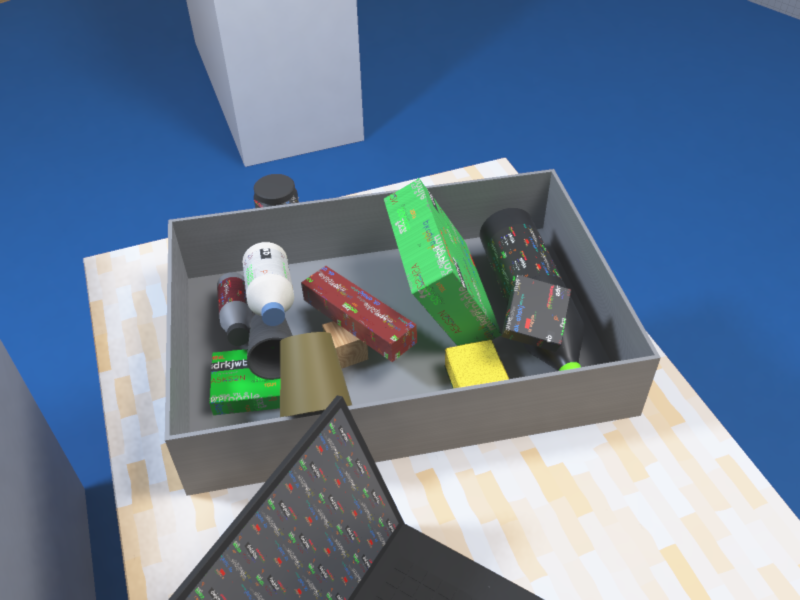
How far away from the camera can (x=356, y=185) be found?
2.444 meters

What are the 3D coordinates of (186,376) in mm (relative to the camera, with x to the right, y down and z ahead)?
(-295, 106, 1081)

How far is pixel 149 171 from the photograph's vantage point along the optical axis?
2.510m

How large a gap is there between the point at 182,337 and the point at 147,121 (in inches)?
72.55

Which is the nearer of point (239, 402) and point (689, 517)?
point (689, 517)

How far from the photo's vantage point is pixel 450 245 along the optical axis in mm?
1093

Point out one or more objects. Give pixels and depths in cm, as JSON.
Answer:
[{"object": "box", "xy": [440, 266], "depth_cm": 101.9}]

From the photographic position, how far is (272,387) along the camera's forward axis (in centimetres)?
105.3

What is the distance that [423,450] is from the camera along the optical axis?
1.007m

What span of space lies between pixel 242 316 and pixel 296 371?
0.215 meters

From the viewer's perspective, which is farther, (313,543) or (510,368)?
(510,368)

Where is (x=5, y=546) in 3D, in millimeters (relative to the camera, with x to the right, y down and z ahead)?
(-547, 342, 1085)

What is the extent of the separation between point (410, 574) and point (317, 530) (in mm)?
144

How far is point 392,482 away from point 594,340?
0.374 meters

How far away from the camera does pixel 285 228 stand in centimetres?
121.3

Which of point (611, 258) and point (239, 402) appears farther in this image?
point (611, 258)

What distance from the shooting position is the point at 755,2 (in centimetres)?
329.0

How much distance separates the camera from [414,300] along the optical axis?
1.205 meters
